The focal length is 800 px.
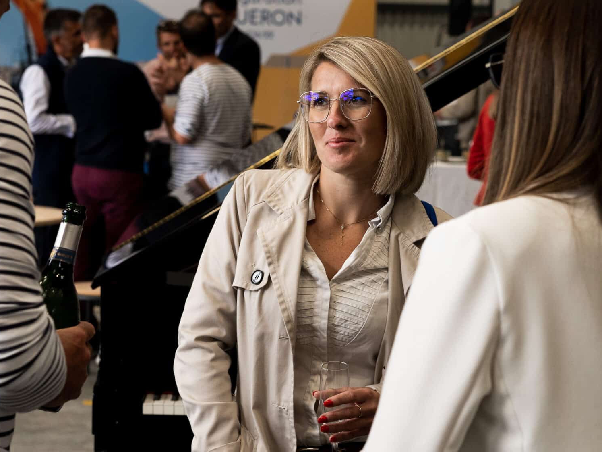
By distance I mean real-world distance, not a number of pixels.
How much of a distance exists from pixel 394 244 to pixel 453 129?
4039 millimetres

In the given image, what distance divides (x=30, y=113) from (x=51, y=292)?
4292 millimetres

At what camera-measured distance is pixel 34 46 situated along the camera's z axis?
283 inches

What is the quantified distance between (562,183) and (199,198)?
55.5 inches

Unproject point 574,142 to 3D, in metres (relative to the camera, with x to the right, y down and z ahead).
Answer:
(0.31, -0.09, 0.91)

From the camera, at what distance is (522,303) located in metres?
0.86

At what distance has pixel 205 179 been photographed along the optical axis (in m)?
2.47

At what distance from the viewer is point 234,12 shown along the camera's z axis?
5.63 metres

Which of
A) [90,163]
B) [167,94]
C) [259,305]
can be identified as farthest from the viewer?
[167,94]

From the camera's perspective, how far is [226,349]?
5.76ft

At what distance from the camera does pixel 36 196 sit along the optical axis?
5624 millimetres

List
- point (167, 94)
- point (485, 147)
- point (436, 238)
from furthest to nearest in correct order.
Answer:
point (167, 94)
point (485, 147)
point (436, 238)

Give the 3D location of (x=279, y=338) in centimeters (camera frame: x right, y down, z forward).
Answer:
(-4, 23, 164)

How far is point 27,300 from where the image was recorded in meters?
0.90

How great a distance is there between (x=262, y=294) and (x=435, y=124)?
594 millimetres

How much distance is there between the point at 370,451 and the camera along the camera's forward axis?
3.03ft

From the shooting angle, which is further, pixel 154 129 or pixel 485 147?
pixel 154 129

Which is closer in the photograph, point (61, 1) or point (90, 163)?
point (90, 163)

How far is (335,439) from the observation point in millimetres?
1576

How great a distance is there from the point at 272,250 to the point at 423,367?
0.83 metres

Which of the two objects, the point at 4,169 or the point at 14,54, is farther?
the point at 14,54

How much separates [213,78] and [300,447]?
130 inches

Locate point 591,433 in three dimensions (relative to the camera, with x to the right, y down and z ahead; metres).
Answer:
(0.32, 0.23, 0.89)
